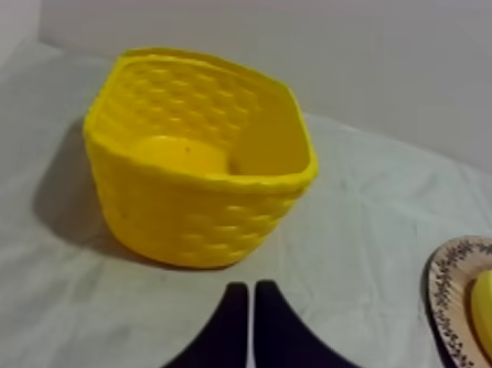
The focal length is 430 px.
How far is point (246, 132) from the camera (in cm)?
50.2
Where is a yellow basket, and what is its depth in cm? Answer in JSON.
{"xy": [200, 147], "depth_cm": 51.6}
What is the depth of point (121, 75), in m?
0.416
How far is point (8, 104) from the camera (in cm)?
48.7
